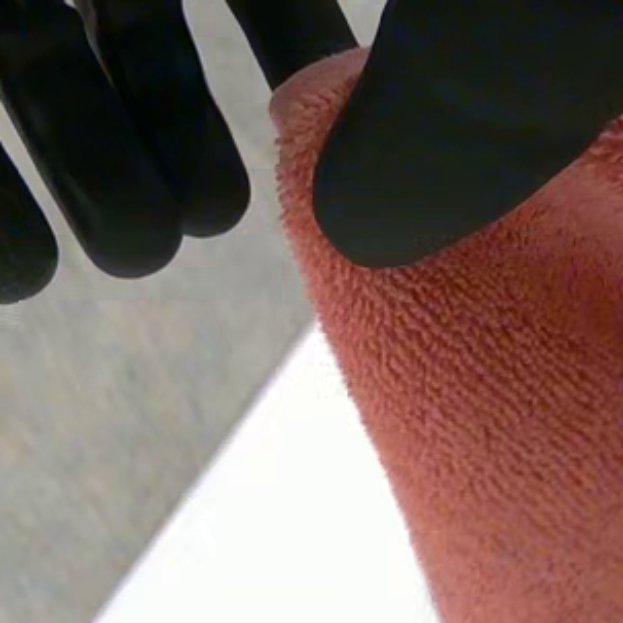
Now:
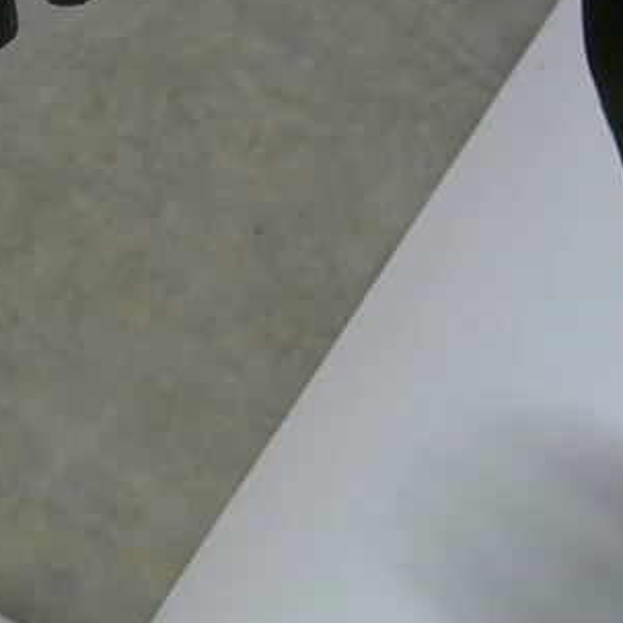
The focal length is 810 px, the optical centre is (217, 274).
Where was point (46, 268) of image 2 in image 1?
out of view
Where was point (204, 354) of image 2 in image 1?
[67, 492]
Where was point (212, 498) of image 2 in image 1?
out of view
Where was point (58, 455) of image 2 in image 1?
out of view
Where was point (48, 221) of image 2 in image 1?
out of view
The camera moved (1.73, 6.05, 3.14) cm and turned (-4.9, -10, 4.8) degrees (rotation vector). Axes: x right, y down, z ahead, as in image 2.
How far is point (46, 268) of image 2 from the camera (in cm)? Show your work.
Same point in image 1: out of view, so can't triangulate
Depth by eye ≈ 61.3 cm
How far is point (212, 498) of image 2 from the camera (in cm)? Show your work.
Same point in image 1: out of view, so can't triangulate
Depth by eye ≈ 64.5 cm
